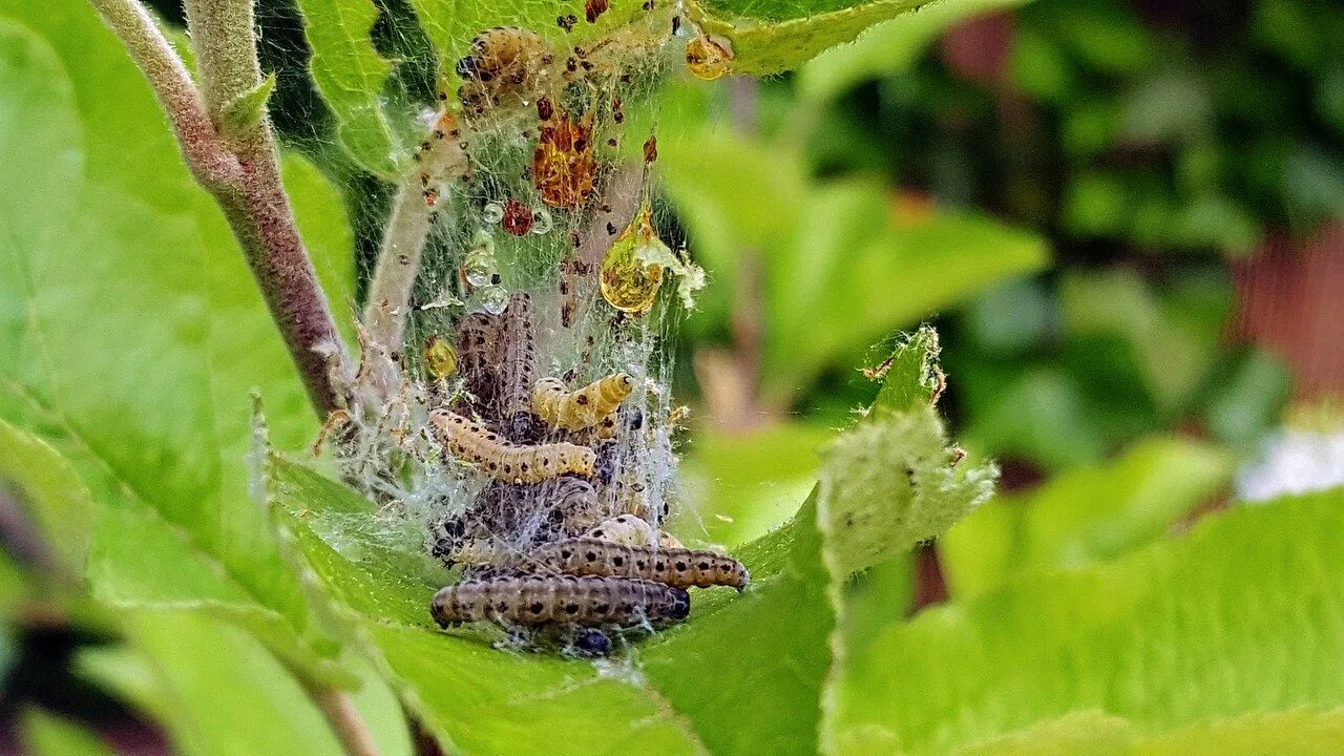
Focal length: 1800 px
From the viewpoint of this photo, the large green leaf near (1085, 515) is 21.2 centimeters away.
